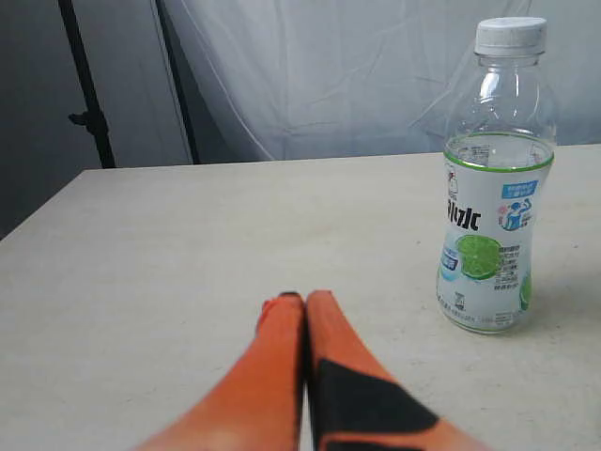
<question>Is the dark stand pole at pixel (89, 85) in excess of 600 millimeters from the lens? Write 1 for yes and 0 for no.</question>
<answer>1</answer>
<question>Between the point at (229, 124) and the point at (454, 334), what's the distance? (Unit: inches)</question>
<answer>23.0</answer>
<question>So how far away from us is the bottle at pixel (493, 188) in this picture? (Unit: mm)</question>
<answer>312</answer>
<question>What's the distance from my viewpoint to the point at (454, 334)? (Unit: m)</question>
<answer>0.381</answer>
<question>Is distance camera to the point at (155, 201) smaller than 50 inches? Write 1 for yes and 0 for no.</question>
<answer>1</answer>
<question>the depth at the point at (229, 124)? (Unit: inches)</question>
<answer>33.2</answer>
